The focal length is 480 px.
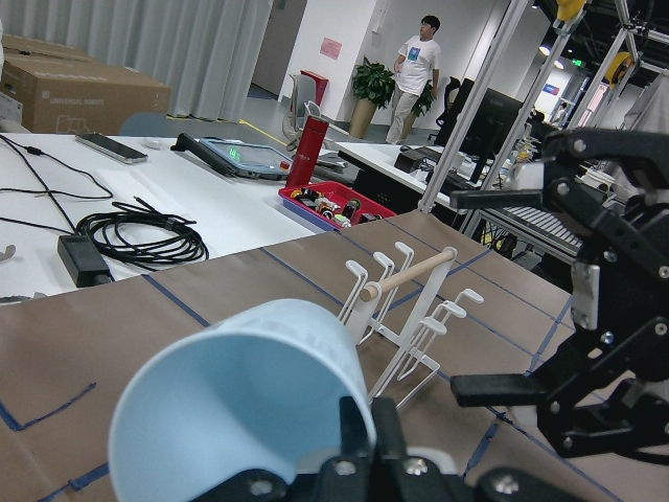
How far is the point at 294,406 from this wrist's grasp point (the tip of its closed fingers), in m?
0.054

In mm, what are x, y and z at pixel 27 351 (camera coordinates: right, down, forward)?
(-309, 99, 483)

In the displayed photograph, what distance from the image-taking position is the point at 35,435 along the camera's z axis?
0.412 metres

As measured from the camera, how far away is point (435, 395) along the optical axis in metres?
0.671

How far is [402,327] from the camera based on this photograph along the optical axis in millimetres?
799

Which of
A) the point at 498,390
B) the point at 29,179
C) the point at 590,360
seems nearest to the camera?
the point at 590,360

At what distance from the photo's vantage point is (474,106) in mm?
1259

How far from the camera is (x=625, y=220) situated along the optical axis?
220 millimetres

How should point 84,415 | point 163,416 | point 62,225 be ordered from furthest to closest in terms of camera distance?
point 62,225
point 84,415
point 163,416

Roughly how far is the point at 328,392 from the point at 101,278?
62.3cm

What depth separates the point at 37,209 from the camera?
0.861m

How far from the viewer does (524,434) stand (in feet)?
2.192

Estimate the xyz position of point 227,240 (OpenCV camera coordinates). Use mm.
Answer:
(-230, -27, 1015)

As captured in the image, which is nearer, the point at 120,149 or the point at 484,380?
the point at 484,380

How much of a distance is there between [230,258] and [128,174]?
483 mm

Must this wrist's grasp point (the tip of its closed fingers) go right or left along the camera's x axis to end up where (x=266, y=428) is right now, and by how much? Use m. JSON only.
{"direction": "left", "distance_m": 0.041}

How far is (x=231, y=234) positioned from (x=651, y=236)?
90.5 centimetres

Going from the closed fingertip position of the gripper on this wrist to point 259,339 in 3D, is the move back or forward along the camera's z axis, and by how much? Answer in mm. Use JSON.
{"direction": "forward", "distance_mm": 41}

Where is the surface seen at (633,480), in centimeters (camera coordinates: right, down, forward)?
(40.8, 31.3, 66.3)

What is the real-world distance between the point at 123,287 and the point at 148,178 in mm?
577

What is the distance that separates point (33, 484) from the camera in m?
0.376

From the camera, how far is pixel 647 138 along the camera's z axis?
217 mm

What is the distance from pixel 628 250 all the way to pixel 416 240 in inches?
39.07

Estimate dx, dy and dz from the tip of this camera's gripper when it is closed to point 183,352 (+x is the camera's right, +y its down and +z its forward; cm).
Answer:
(-6.4, -2.4, 0.3)

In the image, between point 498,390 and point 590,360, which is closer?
point 590,360

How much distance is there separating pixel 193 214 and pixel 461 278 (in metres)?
0.610

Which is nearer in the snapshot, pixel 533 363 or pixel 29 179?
pixel 533 363
